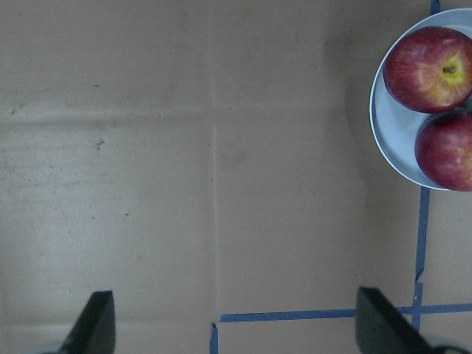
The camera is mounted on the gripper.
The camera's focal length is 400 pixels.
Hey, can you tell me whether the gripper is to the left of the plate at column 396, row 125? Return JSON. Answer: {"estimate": true}
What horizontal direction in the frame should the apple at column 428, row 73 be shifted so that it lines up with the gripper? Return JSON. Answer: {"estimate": "left"}
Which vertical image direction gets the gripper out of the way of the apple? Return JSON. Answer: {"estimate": "down"}
